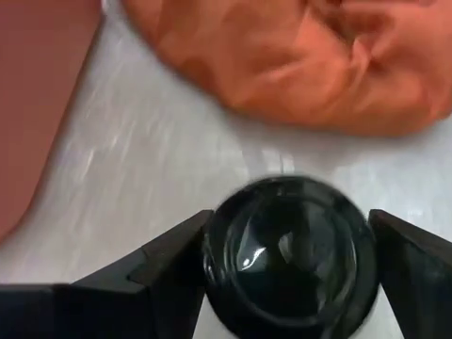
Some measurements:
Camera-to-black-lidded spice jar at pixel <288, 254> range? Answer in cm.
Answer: About 8 cm.
